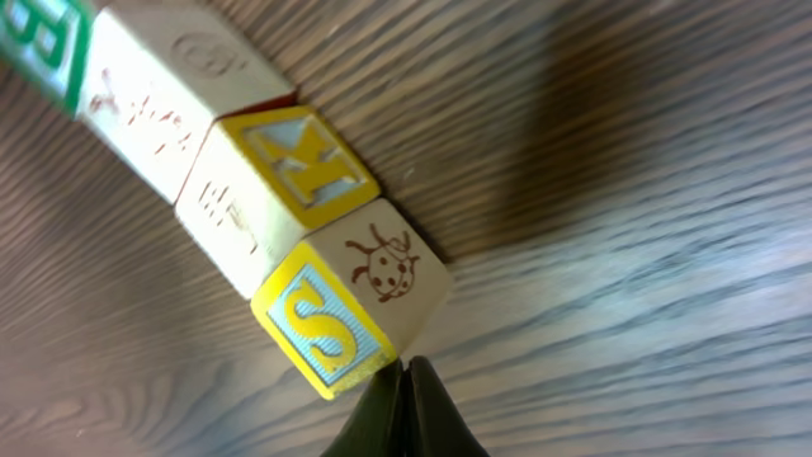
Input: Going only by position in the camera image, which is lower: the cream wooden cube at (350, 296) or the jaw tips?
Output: The jaw tips.
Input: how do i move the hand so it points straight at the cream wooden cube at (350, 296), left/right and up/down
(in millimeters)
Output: left 11; up 21
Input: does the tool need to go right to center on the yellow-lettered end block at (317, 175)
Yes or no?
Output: No.
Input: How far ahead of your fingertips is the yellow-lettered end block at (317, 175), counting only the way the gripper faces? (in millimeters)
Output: 22
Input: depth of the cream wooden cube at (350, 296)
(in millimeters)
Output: 88
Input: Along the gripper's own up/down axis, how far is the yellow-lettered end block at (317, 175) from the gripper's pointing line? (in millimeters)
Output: up 41
